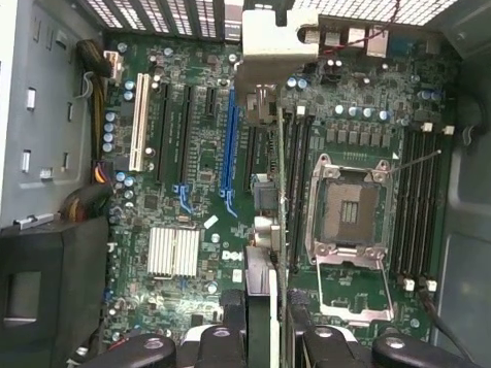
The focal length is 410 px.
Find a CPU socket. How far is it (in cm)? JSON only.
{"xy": [347, 229], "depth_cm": 37.4}
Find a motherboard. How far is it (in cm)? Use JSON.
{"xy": [196, 171], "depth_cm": 37.0}
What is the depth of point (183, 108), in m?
0.367
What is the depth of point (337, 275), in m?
0.377
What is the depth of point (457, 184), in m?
0.372
